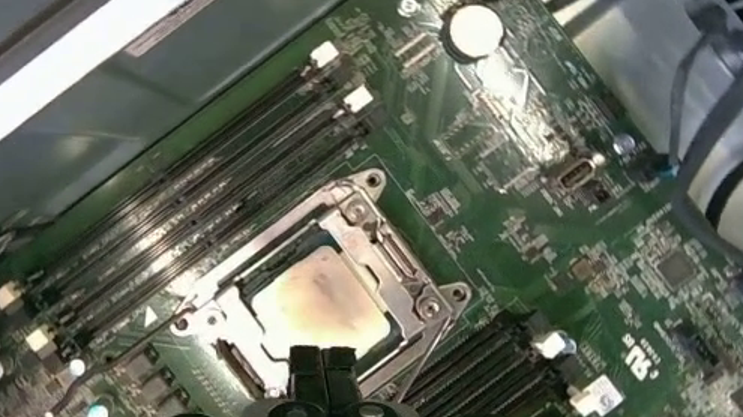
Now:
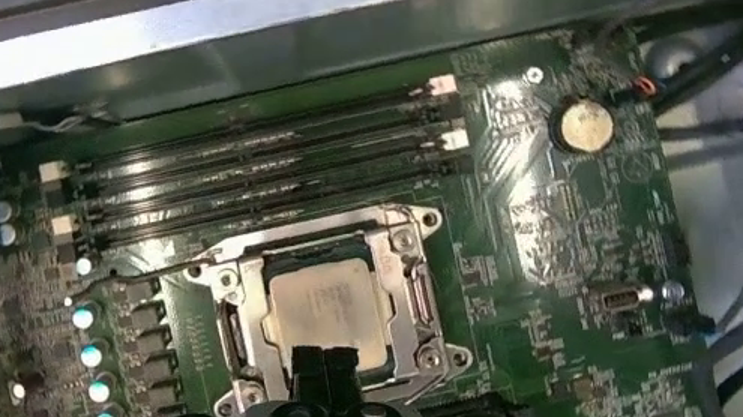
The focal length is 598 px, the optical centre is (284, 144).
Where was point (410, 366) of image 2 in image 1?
[415, 322]
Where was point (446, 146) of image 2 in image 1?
[353, 108]
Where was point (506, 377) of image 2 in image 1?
[509, 291]
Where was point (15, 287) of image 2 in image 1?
[26, 413]
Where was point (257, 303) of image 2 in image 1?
[249, 328]
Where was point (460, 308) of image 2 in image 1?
[438, 248]
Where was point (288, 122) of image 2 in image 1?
[204, 150]
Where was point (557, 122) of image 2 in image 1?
[448, 38]
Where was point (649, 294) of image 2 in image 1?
[599, 158]
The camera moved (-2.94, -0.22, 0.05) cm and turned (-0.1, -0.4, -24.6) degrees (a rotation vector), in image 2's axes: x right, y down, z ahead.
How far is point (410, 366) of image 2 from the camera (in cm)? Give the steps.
Match in image 1: (415, 322)
Lens distortion: small
Without the rotation = (415, 322) rotated by (0.1, 0.4, 24.6) degrees = (333, 360)
Shift in x = 333 - 410 = -77 px
Pixels from centre = 333 - 284 = 49 px
Depth = (focal length * move right - pixels from centre * move ahead) / shift = (598 * (-2.94) - 49 * 0.05) / (-77) = (-1758.12 - 2.45) / (-77) = -1760.57 / (-77) = 22.9 cm
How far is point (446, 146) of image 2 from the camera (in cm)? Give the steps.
Match in image 1: (353, 108)
Lens distortion: small
Without the rotation = (353, 108) rotated by (0.1, 0.4, 24.6) degrees = (366, 140)
Shift in x = 366 - 446 = -80 px
Pixels from centre = 366 - 284 = 82 px
Depth = (focal length * move right - pixels from centre * move ahead) / shift = (598 * (-2.94) - 82 * 0.05) / (-80) = (-1758.12 - 4.1) / (-80) = -1762.22 / (-80) = 22.0 cm
